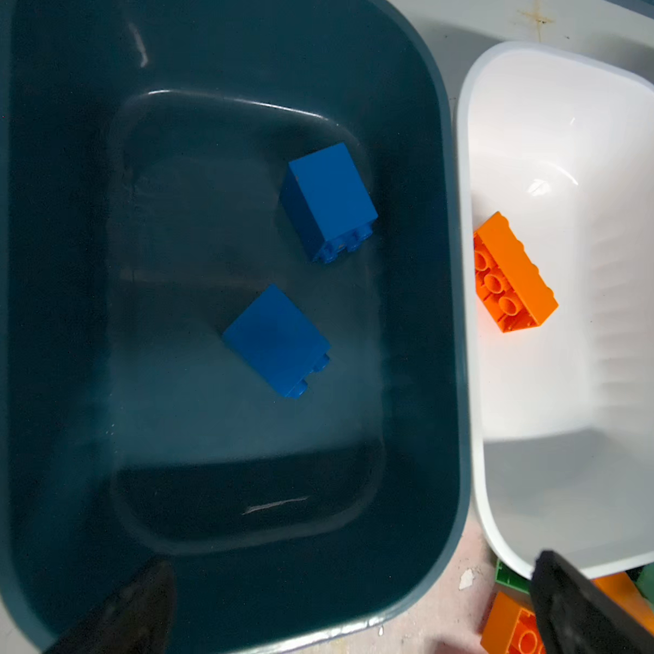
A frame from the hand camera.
**Question:** If this photo were printed as a transparency, would the dark teal tub at [159, 103] appear on the right or left when viewed face-down?
**Answer:** Right

**Question:** Assuming x increases rightward, does the dark teal tub at [159, 103] have a smaller x-coordinate than the image's centre pixel?
**Answer:** Yes

